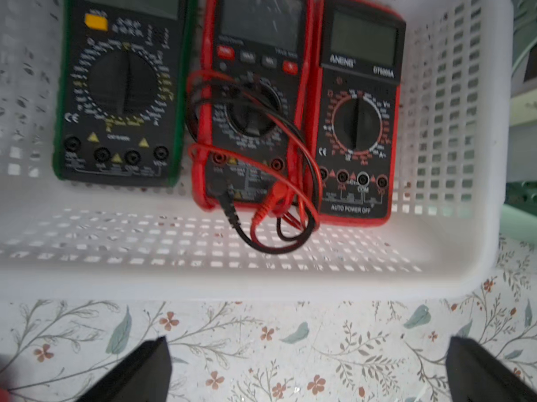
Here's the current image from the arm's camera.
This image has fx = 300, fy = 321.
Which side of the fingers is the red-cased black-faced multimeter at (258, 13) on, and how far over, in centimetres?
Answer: Compared with the fingertips, the red-cased black-faced multimeter at (258, 13) sits off to the side by 3.2 cm to the left.
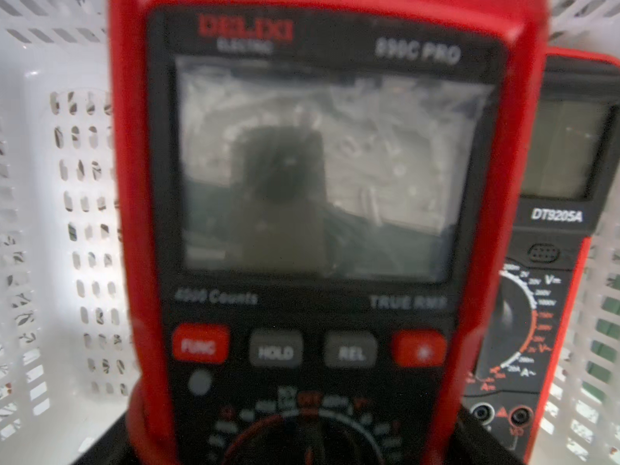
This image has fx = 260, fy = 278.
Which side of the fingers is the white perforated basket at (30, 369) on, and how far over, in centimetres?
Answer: Compared with the fingertips, the white perforated basket at (30, 369) sits off to the side by 14.4 cm to the left.
